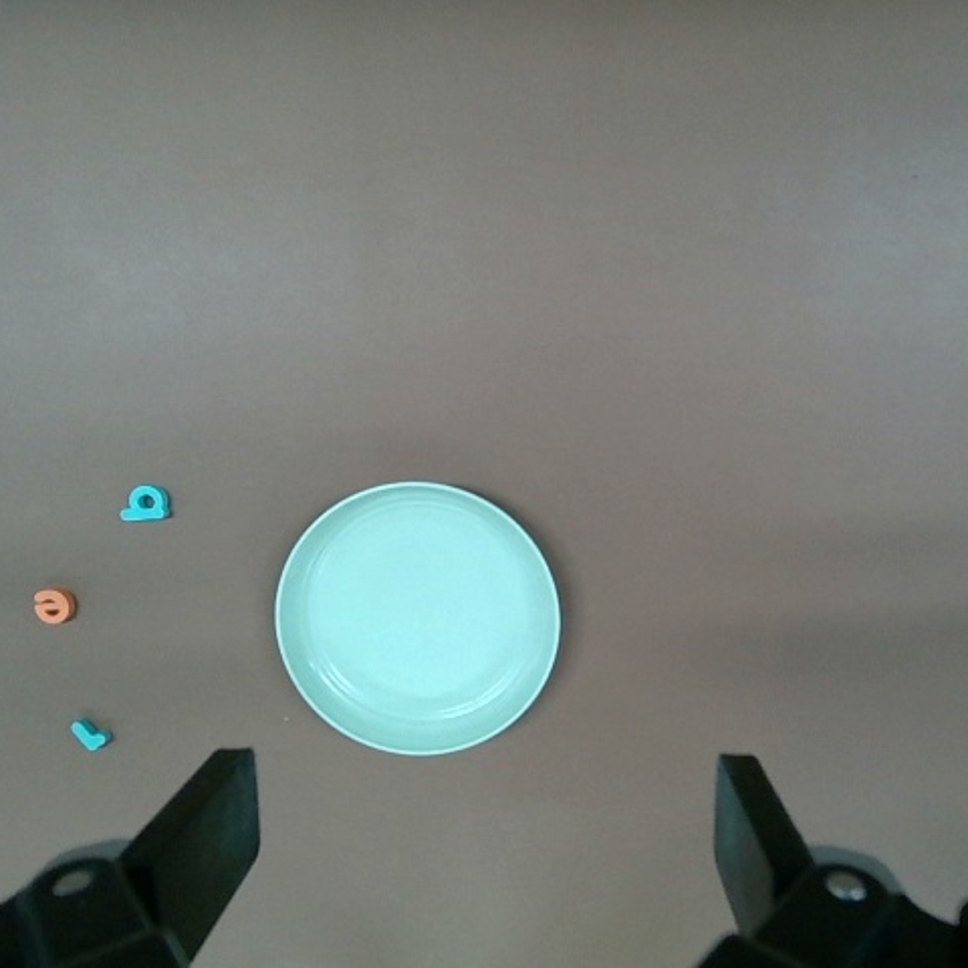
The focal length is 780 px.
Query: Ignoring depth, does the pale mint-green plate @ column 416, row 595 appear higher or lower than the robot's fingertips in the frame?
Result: Higher
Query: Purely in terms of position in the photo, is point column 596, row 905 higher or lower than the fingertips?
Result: Lower
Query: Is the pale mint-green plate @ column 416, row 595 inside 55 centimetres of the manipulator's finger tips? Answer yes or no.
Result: Yes
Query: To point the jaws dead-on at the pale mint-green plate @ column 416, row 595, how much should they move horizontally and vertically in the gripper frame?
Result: 7.9 centimetres left, then 6.5 centimetres down
